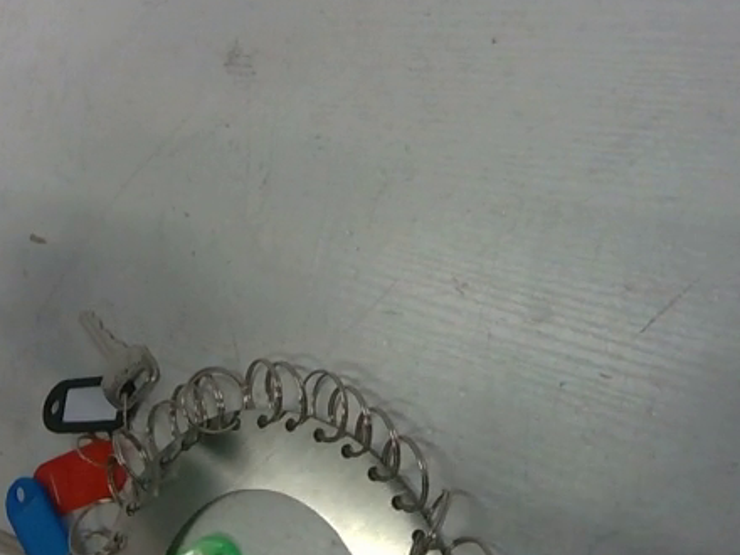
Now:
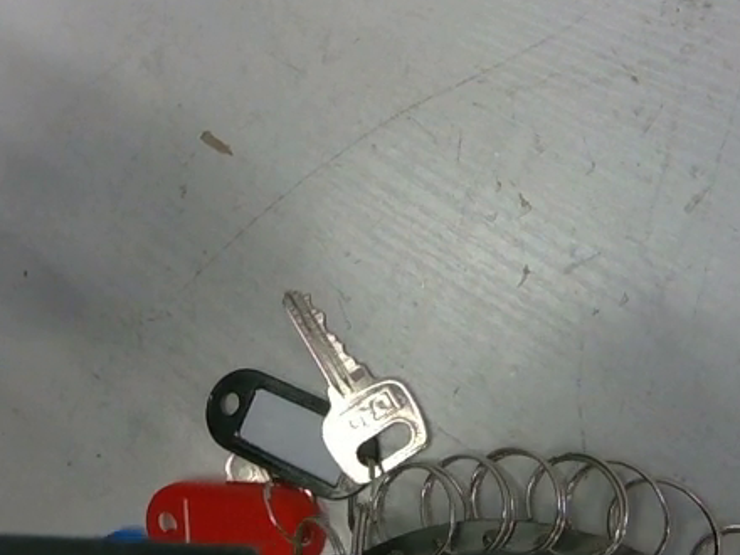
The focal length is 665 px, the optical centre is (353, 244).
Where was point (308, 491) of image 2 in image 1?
[105, 433]
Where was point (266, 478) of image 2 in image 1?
[83, 440]
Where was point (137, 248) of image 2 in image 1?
[5, 317]
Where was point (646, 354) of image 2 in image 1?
[256, 278]
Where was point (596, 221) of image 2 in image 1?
[221, 211]
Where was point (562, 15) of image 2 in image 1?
[189, 103]
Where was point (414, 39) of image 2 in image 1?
[124, 142]
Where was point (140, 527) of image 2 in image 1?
[25, 495]
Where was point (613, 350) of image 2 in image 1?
[240, 283]
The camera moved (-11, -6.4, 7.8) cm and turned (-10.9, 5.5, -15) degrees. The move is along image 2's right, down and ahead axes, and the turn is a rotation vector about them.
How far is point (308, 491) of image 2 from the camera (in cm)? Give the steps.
In image 1: (105, 433)
Lens distortion: small
Corrected for the turn = (105, 433) rotated by (10.9, -5.5, 15) degrees = (12, 229)
Parallax in x = 12 - 308 = -296 px
Pixels from centre = 12 - 353 = -341 px
Depth = (focal length · move right - pixels from centre · move ahead) / parallax = (665 · (-11) - (-341) · 7.8) / (-296) = (-7315 - (-2659.8)) / (-296) = -4655.2 / (-296) = 15.7 cm
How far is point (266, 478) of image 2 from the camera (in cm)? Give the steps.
In image 1: (83, 440)
Lens distortion: small
Corrected for the turn = (83, 440) rotated by (10.9, -5.5, 15) degrees = (-12, 230)
Parallax in x = -12 - 266 = -278 px
Pixels from centre = -12 - 353 = -365 px
Depth = (focal length · move right - pixels from centre · move ahead) / parallax = (665 · (-11) - (-365) · 7.8) / (-278) = (-7315 - (-2847)) / (-278) = -4468 / (-278) = 16.1 cm
